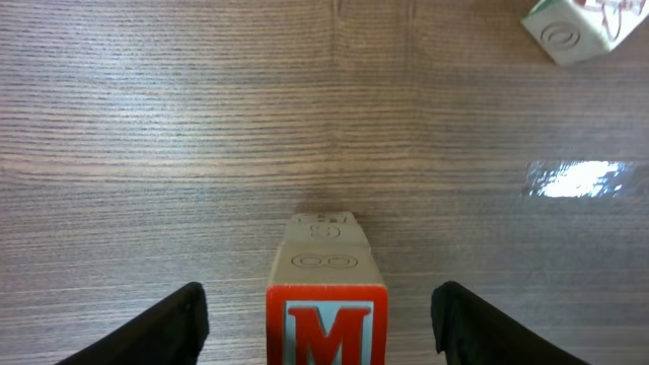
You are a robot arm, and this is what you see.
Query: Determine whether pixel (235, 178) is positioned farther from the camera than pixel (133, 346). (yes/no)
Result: yes
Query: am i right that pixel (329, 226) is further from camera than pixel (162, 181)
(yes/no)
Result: no
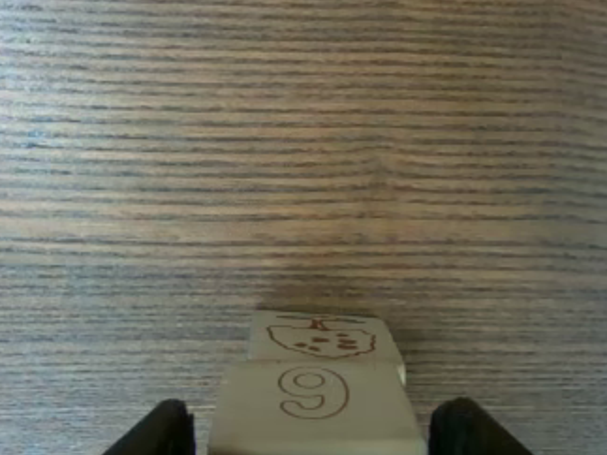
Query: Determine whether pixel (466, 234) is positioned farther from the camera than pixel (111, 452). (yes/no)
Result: yes
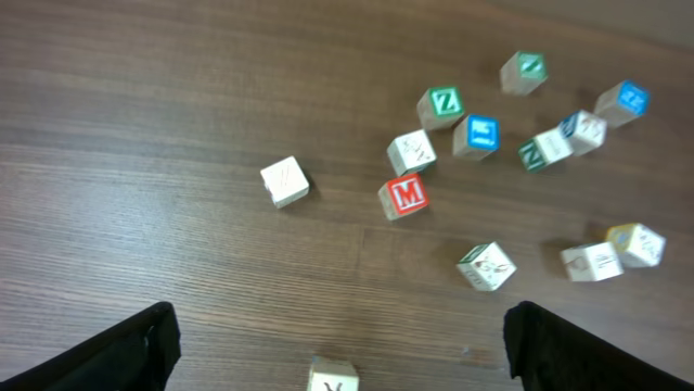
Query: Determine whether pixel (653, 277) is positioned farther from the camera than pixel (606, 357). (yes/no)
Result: yes
